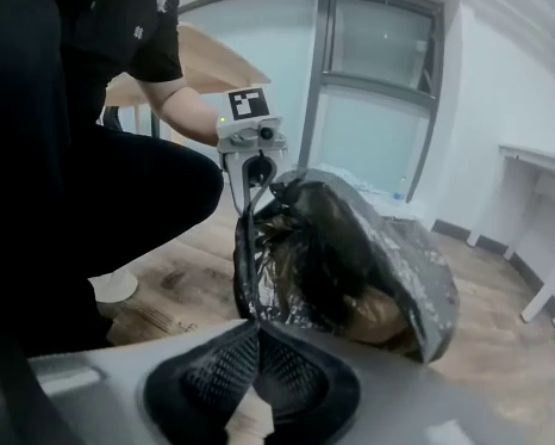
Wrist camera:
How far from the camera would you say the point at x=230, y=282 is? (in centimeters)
I'd say 52.0 cm.
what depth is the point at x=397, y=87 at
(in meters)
The camera is 1.058 m from the point at x=397, y=87.
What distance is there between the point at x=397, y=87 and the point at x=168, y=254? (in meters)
Looks like 1.792 m.
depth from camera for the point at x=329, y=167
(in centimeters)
Somewhere near 146.5 cm.
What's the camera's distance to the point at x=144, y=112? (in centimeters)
Roughly 143.7 cm.
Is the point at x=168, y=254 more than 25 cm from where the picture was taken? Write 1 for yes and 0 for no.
1
